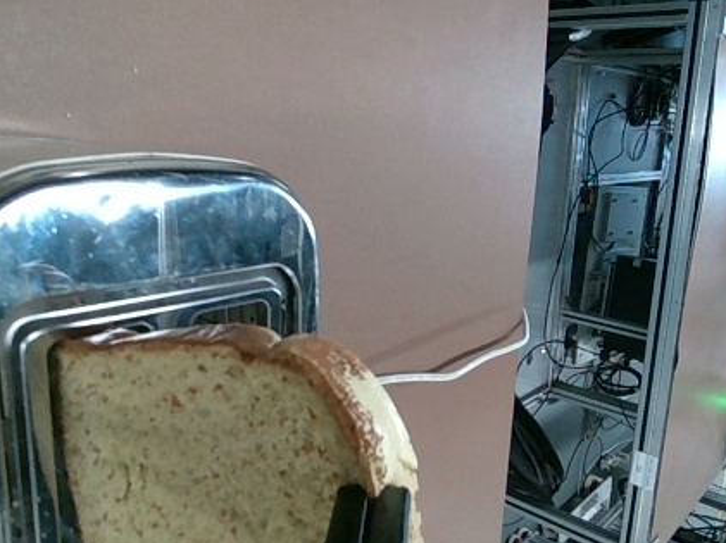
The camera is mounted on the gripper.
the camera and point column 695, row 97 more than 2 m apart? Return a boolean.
False
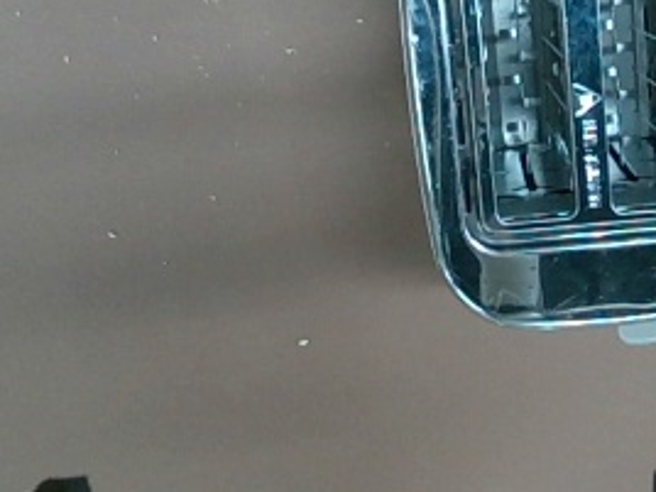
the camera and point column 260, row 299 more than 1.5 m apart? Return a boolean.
False
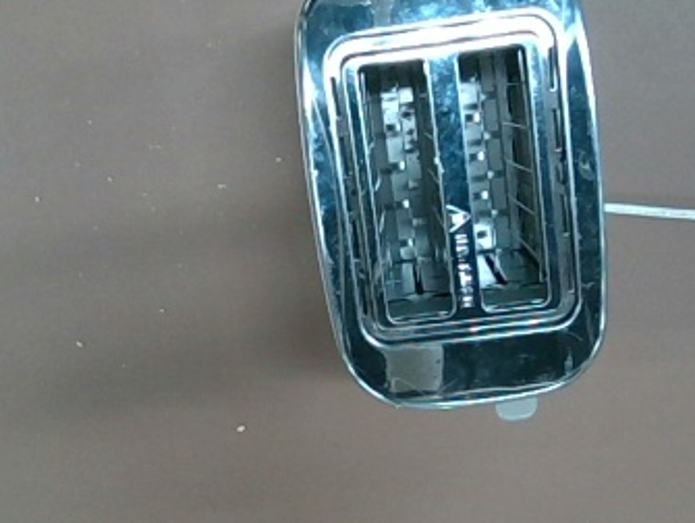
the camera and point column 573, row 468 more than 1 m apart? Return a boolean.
False
